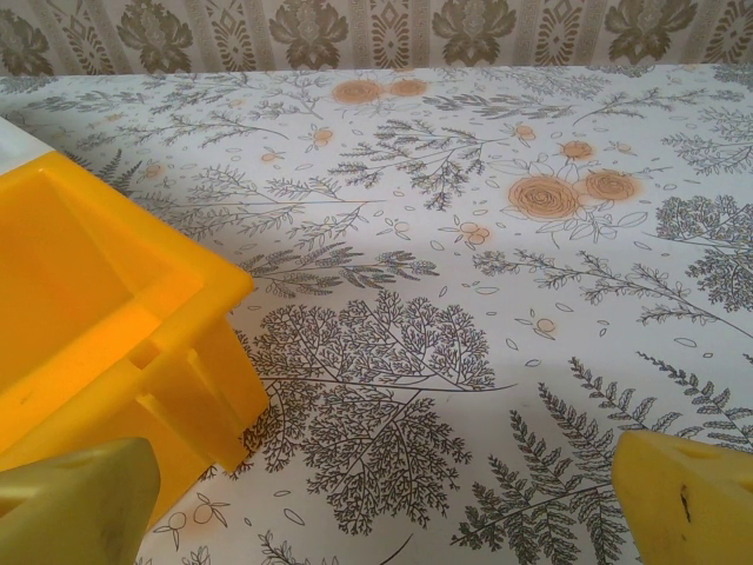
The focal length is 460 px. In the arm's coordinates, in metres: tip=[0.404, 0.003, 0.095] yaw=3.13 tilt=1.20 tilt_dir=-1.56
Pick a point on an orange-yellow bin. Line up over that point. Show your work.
Orange-yellow bin: pixel (106, 294)
Where the gripper would land: (399, 554)
Error right in the picture ≈ -0.135 m
Error up in the picture ≈ 0.108 m
Picture right, in the arm's axes = (cos(yaw), sin(yaw)) = (cos(3.13), sin(3.13)) = (-1.000, 0.012)
Picture up, in the arm's axes = (-sin(yaw), cos(yaw)) = (-0.012, -1.000)
Move = error right × picture right + error up × picture up = -0.135 × (-1.000, 0.012) + 0.108 × (-0.012, -1.000) = (0.134, -0.110) m
Goal = tip + move = (0.404, 0.003) + (0.134, -0.110) = (0.538, -0.107) m
Length of the move = √(0.134² + (-0.110)²) = 0.173 m
Already lined up (within 0.02 m)? 0.173 ≥ 0.02, so no
